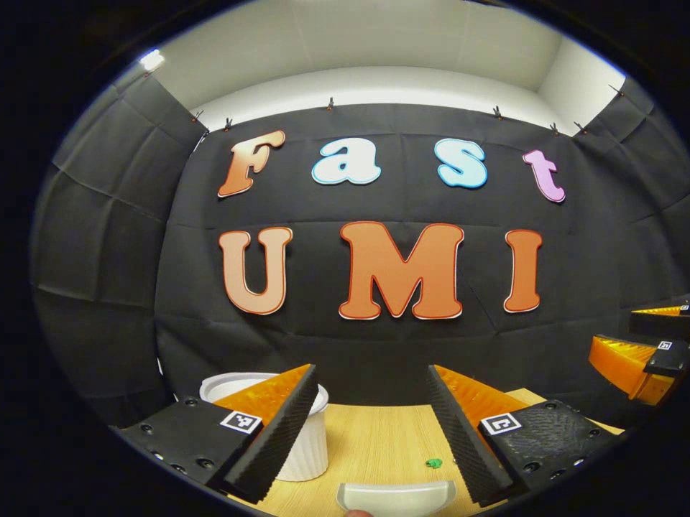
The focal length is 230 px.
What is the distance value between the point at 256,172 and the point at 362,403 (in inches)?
41.03

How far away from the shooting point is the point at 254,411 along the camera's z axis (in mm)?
69

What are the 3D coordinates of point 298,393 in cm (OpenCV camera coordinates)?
(-2.5, 7.6, 9.3)

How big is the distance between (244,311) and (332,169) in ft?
2.049

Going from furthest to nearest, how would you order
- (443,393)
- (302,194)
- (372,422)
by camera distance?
(302,194), (372,422), (443,393)

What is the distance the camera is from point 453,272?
606mm

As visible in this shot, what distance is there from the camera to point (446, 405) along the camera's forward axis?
7.7 centimetres

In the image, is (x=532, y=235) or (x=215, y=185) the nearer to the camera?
(x=532, y=235)

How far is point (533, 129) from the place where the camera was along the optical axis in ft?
2.314

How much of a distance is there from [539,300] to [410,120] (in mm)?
955

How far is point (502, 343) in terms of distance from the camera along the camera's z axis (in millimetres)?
547

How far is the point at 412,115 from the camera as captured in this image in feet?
2.573

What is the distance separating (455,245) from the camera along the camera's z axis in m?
0.620

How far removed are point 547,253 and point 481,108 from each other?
3.168ft

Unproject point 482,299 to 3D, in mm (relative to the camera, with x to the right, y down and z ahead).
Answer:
(410, 140, 584)

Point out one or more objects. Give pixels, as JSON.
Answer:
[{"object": "pale dustpan", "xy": [394, 495]}, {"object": "white ribbed garbage bin", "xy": [304, 449]}, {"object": "green scrap", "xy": [434, 463]}, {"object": "wooden desktop", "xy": [372, 445]}]

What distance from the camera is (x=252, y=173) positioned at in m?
0.817

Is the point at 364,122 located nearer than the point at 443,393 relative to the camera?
No
